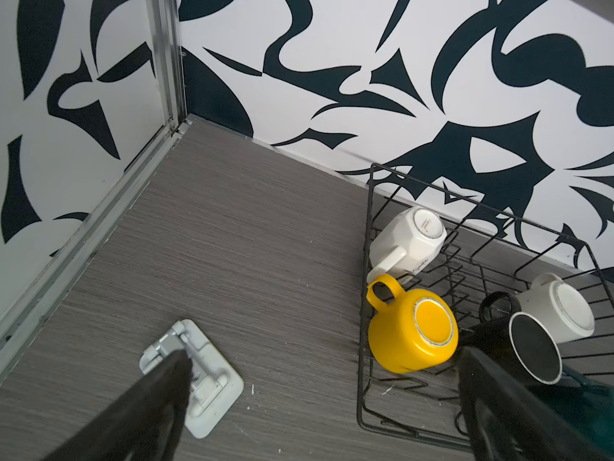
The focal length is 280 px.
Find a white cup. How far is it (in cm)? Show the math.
Pixel: (407, 244)
Edge pixels: (366, 281), (438, 216)
Size in pixels = sqrt((438 - 366)**2 + (281 - 216)**2) = 97 px
True size ~ 13.3 cm
Depth = focal length * true size / size in pixels = 280 * 13.3 / 97 = 38.4 cm
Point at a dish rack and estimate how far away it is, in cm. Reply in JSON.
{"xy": [409, 406], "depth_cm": 38.6}
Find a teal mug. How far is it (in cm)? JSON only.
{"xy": [602, 409], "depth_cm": 33.3}
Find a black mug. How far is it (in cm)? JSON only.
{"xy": [514, 339], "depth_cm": 34.8}
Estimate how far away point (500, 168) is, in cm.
53.9
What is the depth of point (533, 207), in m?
0.596
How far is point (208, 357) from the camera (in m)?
0.329
